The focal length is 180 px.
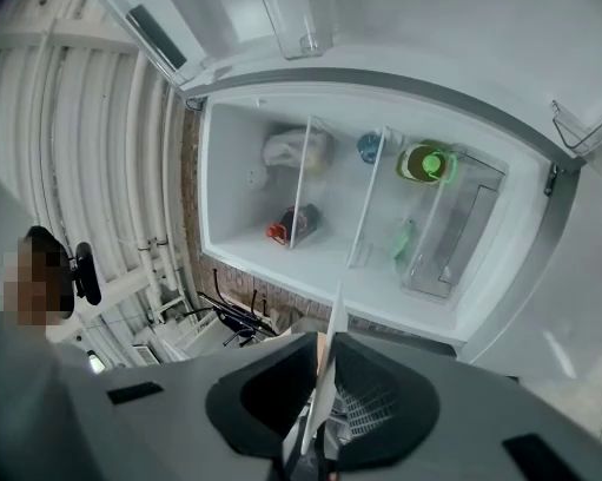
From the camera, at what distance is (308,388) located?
0.090 m

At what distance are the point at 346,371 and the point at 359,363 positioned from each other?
17 millimetres

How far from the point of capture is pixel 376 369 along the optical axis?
6.3cm

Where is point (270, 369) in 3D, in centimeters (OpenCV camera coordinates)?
(-1.4, 5.1, 6.2)

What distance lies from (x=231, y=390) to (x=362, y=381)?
62 mm

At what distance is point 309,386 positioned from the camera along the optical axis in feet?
0.298

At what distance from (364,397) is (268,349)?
0.179 feet

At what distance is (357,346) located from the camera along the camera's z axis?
0.081 meters

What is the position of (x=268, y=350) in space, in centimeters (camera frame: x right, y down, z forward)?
(-1.7, 5.2, 7.7)

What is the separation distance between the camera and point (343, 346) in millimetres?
87

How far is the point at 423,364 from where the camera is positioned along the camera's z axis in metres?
0.052

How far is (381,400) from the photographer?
0.181 feet

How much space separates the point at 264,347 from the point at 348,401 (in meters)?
0.061

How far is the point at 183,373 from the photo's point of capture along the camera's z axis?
0.052 m

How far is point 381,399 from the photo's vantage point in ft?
0.181

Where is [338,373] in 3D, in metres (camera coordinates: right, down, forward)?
(0.021, 0.081, 0.091)
